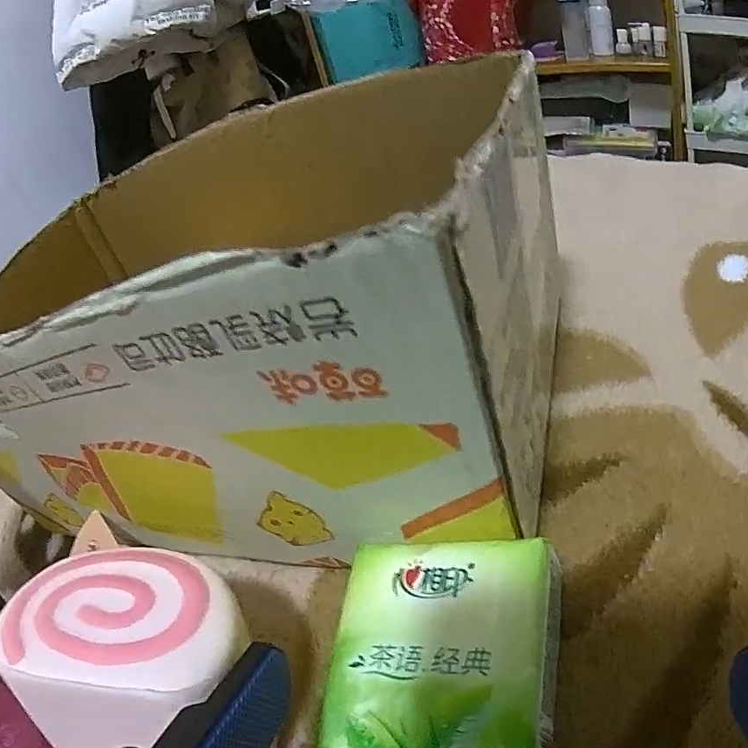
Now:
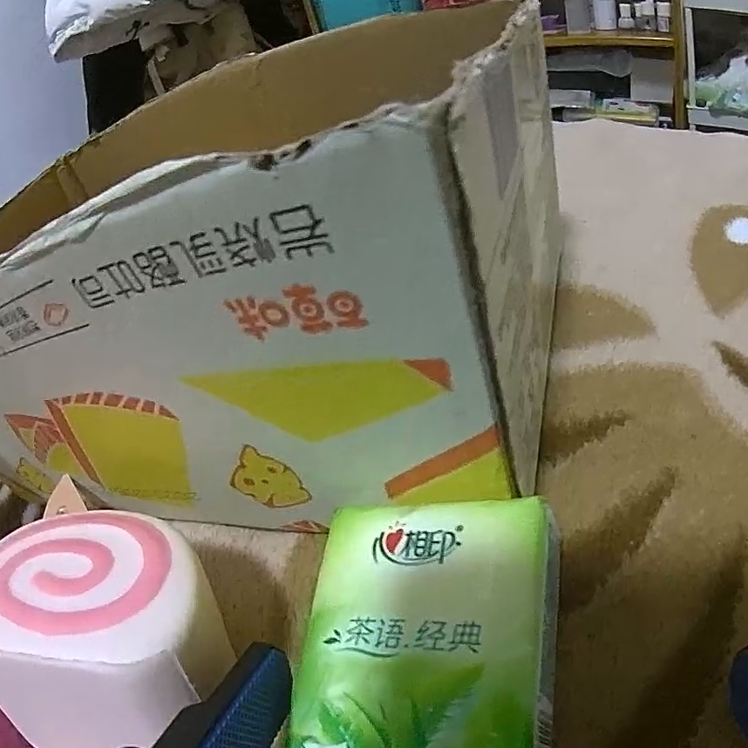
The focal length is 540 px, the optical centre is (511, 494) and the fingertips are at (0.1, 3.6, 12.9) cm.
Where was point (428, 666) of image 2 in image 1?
[444, 687]
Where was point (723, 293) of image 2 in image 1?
[714, 333]
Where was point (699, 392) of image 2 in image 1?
[690, 433]
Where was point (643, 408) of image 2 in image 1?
[638, 449]
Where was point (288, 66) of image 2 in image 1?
[299, 121]
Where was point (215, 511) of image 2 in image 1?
[242, 547]
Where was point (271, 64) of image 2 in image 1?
[282, 117]
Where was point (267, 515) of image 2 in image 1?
[291, 552]
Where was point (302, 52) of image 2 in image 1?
[311, 107]
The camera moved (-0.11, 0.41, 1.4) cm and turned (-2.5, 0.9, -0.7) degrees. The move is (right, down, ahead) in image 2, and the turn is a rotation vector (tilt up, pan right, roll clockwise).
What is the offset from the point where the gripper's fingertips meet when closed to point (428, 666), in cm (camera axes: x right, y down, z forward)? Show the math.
Same point in image 1: (444, 687)
Lens distortion: small
With the camera's turn undone = (444, 687) rotated by (2.5, -0.9, 0.7) degrees = (434, 660)
Parallax in x = 434 - 428 = 6 px, too small to triangulate
Depth by eye ≈ 9.7 cm
Right of the camera ≈ -1.6 cm
Down from the camera ≈ 3.2 cm
Offset = (right, down, depth) - fingertips = (-1.6, 3.2, 9.7) - (0.1, 3.6, 12.9) = (-1.7, -0.4, -3.2) cm
Between the fingers? maybe
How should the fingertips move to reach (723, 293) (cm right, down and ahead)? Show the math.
Same point in image 1: (714, 333)
Lens distortion: too large to triangulate
Depth by eye ≈ 18.6 cm
Right of the camera ≈ 8.2 cm
Down from the camera ≈ -7.8 cm
Offset = (right, down, depth) - fingertips = (8.2, -7.8, 18.6) - (0.1, 3.6, 12.9) = (8.1, -11.4, 5.7) cm
Between the fingers? no
